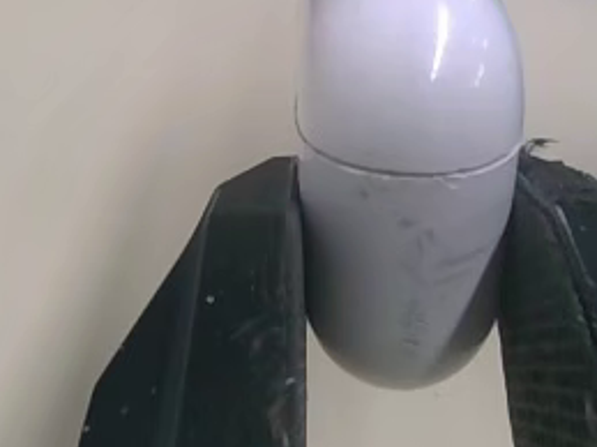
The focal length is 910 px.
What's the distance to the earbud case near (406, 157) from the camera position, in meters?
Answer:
about 0.075 meters
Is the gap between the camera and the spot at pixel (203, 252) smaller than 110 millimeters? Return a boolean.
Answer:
true
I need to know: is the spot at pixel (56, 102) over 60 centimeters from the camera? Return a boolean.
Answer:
false
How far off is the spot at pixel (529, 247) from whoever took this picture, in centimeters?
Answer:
about 7.8 centimeters
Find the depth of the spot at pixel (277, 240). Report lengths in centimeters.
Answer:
about 7.7 centimeters
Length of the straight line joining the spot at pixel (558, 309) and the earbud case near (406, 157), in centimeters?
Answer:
about 1.7 centimeters
